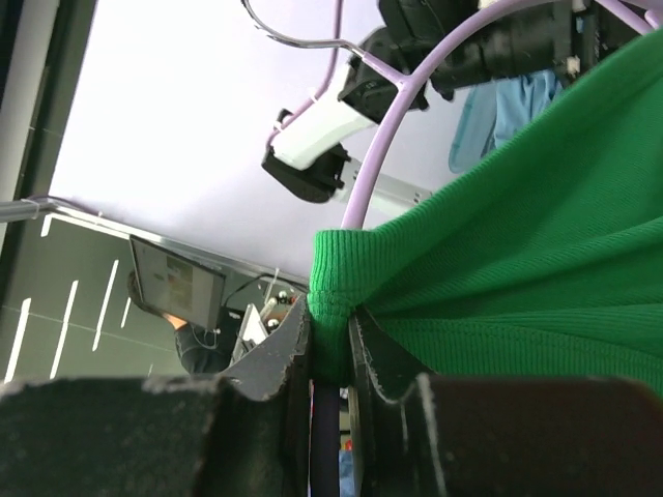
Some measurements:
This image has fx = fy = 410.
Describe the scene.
A black gripper in the foreground is holding green ribbed fabric draped over a pale purple hanger. Behind it are a white table surface, a black and white robot arm and some light blue cloth. In the background there is a screen and a person in dark clothing.
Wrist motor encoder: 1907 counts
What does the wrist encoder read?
1907 counts
Depth estimate for point (x=567, y=66), please. [millimetres]
292 mm
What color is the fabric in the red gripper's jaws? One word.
Black (the gripper isn't red; the fabric is green)
